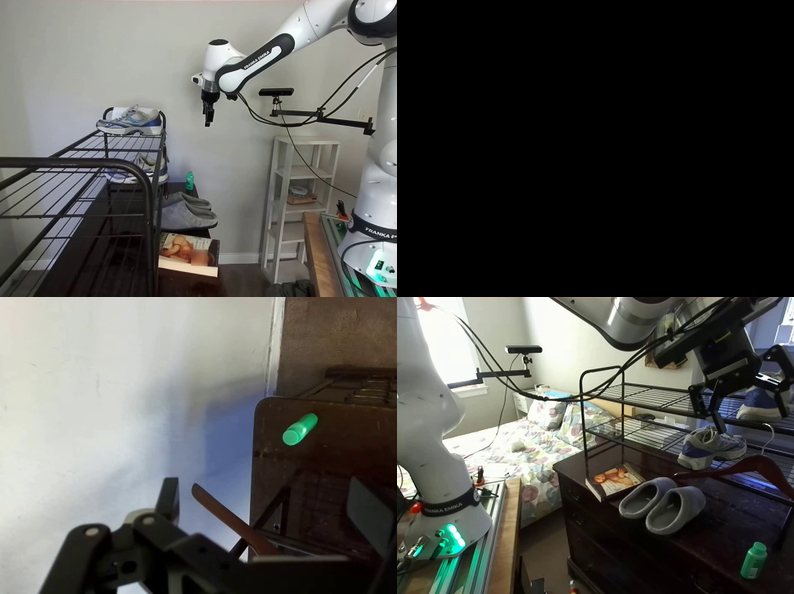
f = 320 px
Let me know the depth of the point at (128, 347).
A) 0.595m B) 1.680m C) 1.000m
A
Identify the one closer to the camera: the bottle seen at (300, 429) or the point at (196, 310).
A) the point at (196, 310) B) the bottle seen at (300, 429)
B
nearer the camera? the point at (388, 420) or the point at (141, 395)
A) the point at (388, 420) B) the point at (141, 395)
A
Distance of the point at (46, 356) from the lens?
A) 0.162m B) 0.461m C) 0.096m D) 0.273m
B
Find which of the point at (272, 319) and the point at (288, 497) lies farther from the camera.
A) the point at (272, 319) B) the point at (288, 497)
A
